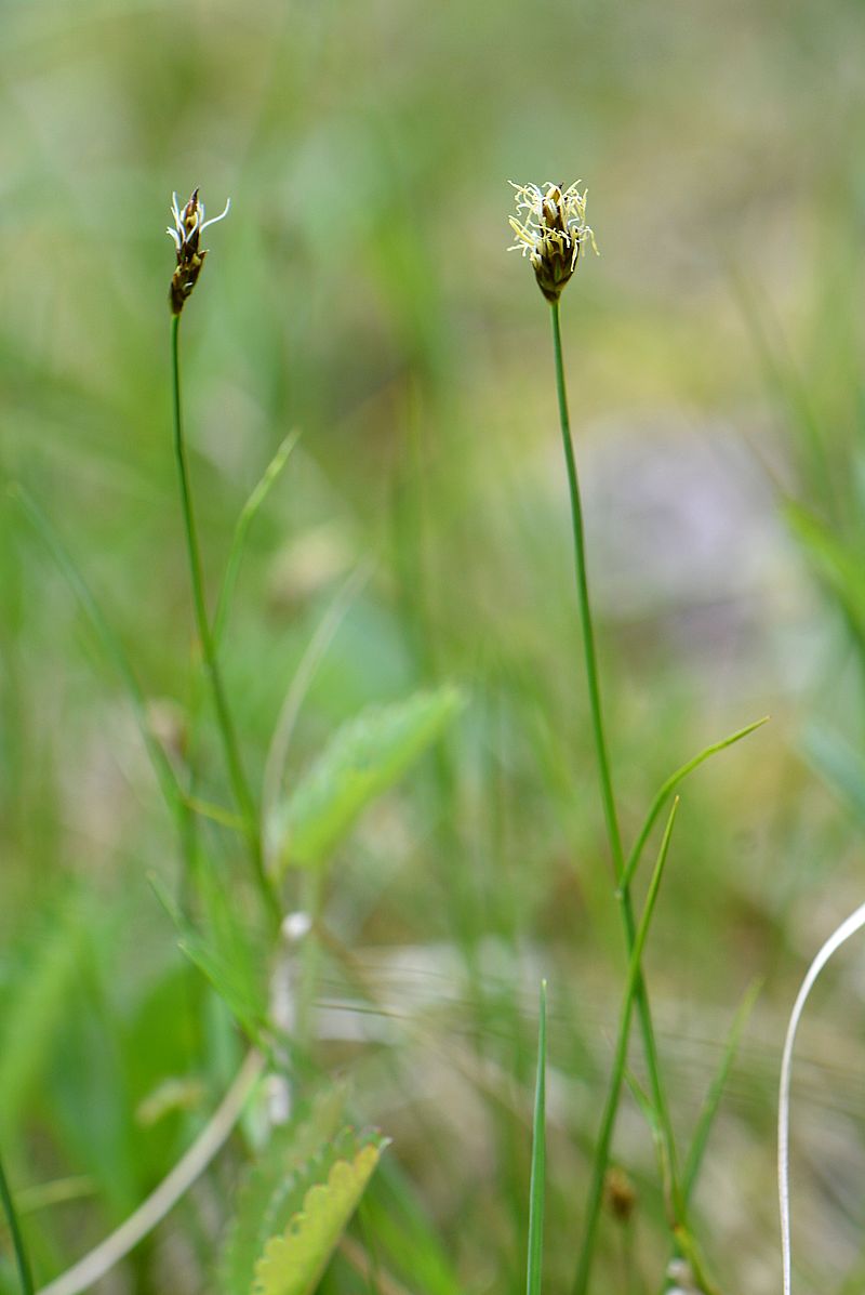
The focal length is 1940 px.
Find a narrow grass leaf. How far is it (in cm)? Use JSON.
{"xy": [716, 1092], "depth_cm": 20.7}
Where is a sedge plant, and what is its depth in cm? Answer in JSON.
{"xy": [194, 546], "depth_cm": 20.5}
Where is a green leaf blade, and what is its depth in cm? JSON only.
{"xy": [358, 774], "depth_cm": 22.5}
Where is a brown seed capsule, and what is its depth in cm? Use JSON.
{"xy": [188, 247], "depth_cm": 18.0}
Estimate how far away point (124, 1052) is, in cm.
26.5
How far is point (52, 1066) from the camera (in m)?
0.262
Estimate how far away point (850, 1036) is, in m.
0.291
